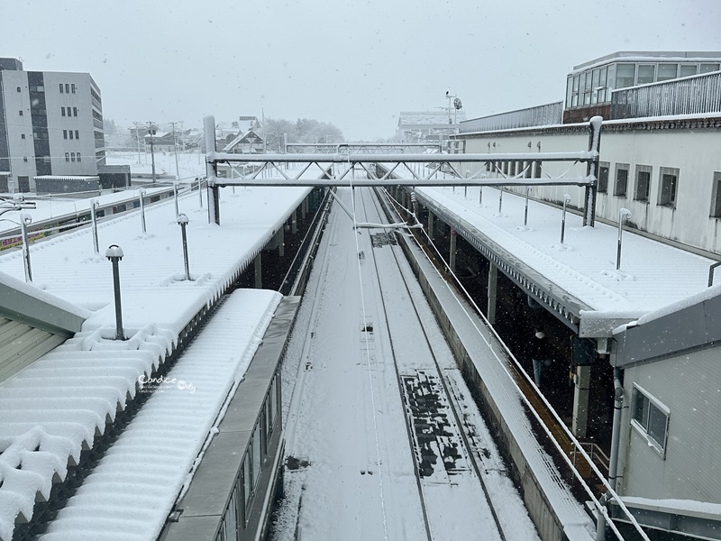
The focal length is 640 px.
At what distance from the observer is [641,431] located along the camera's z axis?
254 inches

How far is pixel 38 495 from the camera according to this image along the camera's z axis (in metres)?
3.42

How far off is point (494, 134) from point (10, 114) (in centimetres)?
3469

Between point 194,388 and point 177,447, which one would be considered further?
point 194,388

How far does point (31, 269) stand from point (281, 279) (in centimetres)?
950

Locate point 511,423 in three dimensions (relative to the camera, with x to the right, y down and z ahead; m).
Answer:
(2.21, 2.24, 9.41)

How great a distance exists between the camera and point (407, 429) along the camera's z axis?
1015cm

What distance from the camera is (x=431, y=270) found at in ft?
69.0

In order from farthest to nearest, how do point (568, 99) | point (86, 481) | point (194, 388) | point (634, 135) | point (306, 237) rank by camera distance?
point (306, 237), point (568, 99), point (634, 135), point (194, 388), point (86, 481)

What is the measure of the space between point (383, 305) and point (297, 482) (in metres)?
9.59

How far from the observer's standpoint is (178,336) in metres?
6.28

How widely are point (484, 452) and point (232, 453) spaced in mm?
5845

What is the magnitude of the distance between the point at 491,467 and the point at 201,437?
221 inches

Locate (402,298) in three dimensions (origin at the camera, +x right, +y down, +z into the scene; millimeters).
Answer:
(1229, 806, 18844)

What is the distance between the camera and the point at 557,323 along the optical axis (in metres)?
14.9

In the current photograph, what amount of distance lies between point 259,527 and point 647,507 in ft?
11.9

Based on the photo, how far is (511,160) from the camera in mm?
14492

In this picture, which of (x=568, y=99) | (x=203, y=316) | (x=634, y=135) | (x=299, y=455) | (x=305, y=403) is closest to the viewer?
(x=203, y=316)

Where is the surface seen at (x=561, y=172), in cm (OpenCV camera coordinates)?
(577, -282, 1850)

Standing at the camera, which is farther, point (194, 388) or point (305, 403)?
point (305, 403)

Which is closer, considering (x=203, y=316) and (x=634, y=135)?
(x=203, y=316)

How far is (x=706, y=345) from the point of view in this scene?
5.27m

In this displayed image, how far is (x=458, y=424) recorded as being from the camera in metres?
10.4
